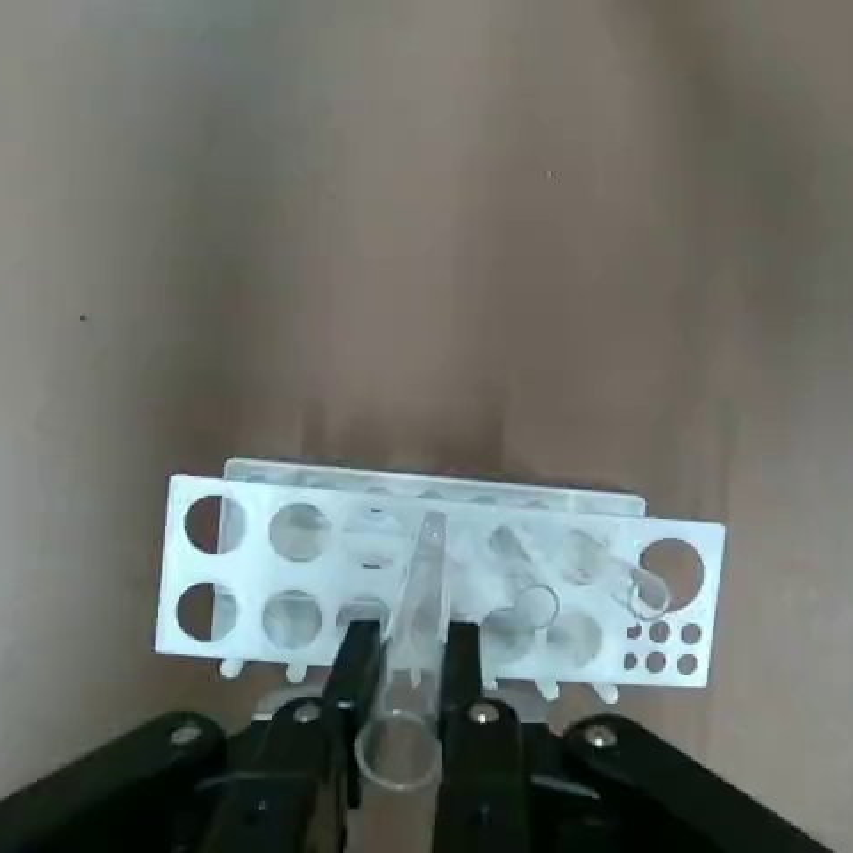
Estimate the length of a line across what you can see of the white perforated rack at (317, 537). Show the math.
True size ≈ 22.1 cm
Opposite edges: (164, 561), (715, 610)
Size in the image = sqrt((715 - 164)^2 + (610 - 561)^2) = 553 px
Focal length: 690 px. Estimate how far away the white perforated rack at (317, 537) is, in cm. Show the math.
Distance from the camera = focal length * true size / size in the image = 690 * 22.1 / 553 = 27.6 cm
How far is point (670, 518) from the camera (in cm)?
37.9
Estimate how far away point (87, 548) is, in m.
0.351
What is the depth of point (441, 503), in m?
0.268
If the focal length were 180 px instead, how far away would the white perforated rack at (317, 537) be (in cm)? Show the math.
Distance from the camera = focal length * true size / size in the image = 180 * 22.1 / 553 = 7.2 cm
